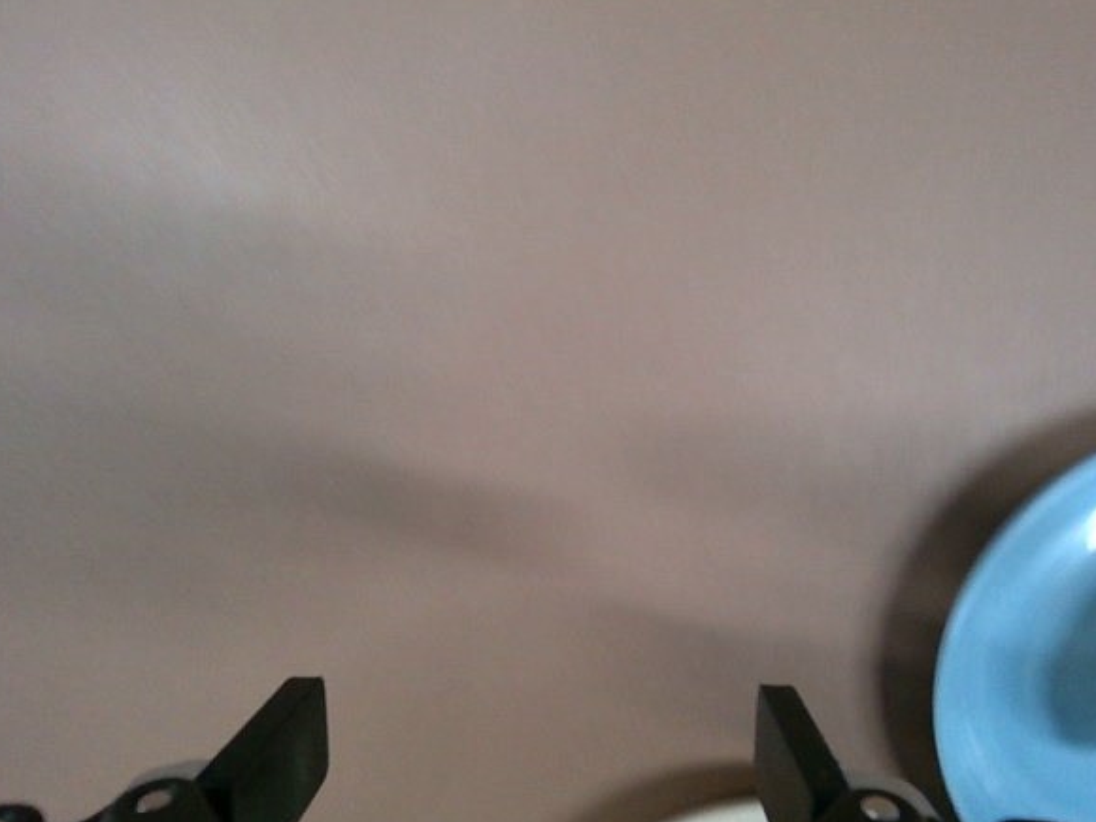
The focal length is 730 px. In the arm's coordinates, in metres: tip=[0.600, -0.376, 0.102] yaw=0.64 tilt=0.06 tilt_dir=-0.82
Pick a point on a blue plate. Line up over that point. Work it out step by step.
Blue plate: at (1055, 604)
Going straight down, the gripper lands at: (559, 570)
Offset right in the image: about 0.172 m
Offset up in the image: about -0.011 m
Image right, in the arm's axes = (cos(yaw), sin(yaw)) = (cos(0.64), sin(0.64)) = (0.802, 0.597)
Image up, in the arm's axes = (-sin(yaw), cos(yaw)) = (-0.597, 0.802)
Move = offset right * image right + offset up * image up = 0.172 * (0.802, 0.597) + (-0.011) * (-0.597, 0.802) = (0.145, 0.094) m
New position = tip + move = (0.600, -0.376) + (0.145, 0.094) = (0.745, -0.282) m
Length of the move = sqrt(0.145^2 + 0.094^2) = 0.173 m
Lined up before moving (within 0.02 m)? 0.173 >= 0.02, so no
